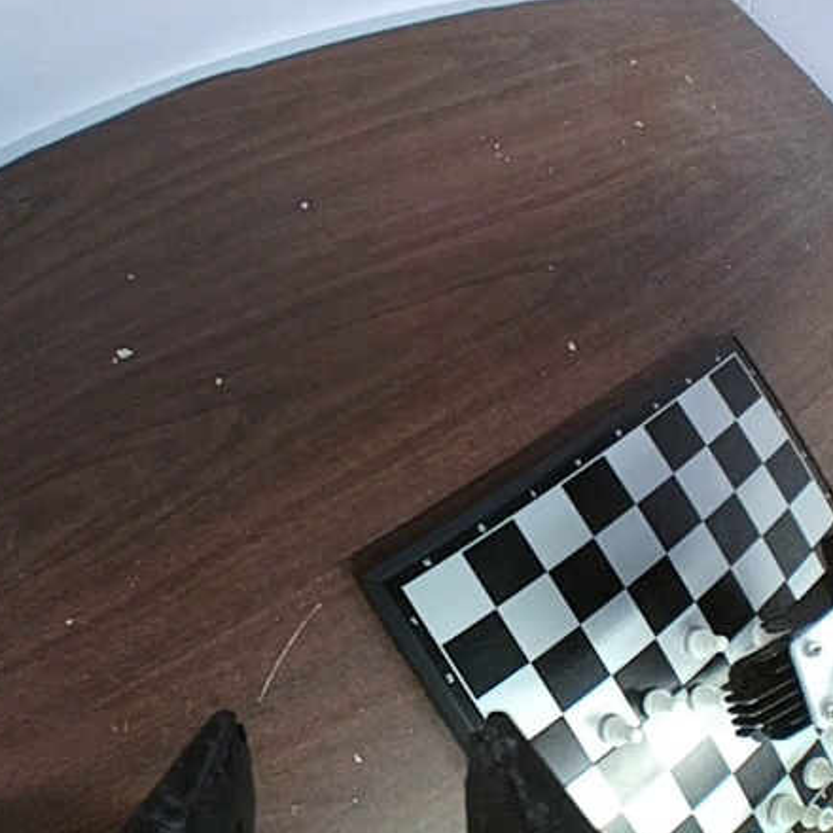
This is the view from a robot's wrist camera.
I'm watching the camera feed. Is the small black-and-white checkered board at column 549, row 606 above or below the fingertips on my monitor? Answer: above
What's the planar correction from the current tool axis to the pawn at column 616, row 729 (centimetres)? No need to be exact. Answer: 13 cm to the right and 16 cm down
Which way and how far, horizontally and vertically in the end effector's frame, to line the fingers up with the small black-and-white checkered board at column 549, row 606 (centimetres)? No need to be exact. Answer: 9 cm to the right and 12 cm down
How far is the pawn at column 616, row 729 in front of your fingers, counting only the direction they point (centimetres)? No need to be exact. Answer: 12 cm
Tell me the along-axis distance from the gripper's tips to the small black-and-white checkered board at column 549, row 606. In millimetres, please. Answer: 162 mm
